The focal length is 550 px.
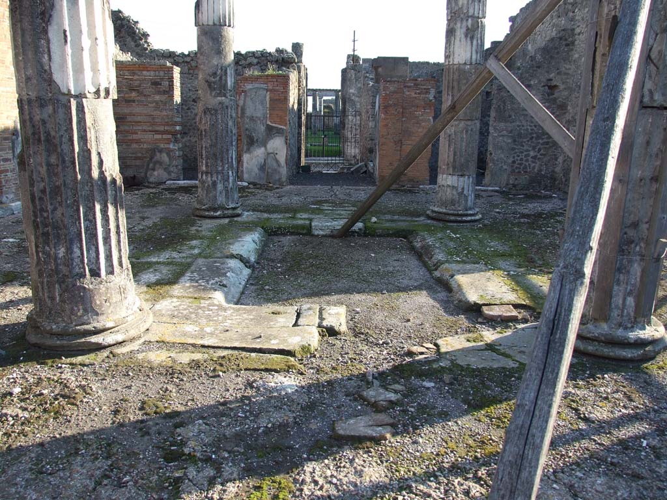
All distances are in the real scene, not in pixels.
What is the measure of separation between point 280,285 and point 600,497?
3348 mm

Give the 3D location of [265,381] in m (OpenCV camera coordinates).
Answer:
(-0.35, 0.69, 2.88)

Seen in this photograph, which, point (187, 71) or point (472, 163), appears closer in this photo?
point (472, 163)

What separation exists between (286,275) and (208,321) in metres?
1.66

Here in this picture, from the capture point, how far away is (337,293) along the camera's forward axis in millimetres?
4707

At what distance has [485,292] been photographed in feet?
14.5

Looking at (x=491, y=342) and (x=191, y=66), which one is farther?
(x=191, y=66)

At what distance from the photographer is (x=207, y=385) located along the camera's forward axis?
281 centimetres

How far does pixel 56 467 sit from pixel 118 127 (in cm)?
913

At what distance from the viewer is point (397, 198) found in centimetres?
925

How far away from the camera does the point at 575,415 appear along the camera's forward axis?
260cm

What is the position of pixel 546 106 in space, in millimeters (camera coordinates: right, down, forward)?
(4067, -2747, 10562)

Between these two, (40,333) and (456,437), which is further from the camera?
(40,333)

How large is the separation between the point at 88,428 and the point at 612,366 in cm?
273

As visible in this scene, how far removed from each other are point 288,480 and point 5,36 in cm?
745

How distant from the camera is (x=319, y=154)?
2005 cm

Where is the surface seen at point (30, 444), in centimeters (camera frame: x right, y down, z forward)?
(-126, 81, 229)

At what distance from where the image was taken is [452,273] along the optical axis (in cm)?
495

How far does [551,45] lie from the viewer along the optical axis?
411 inches

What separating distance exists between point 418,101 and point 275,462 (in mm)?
9443

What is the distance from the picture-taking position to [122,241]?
3.32 meters

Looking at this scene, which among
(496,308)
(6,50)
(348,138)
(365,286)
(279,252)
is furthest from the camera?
(348,138)

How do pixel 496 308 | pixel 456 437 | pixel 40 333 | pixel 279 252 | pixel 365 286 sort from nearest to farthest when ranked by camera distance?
pixel 456 437 < pixel 40 333 < pixel 496 308 < pixel 365 286 < pixel 279 252
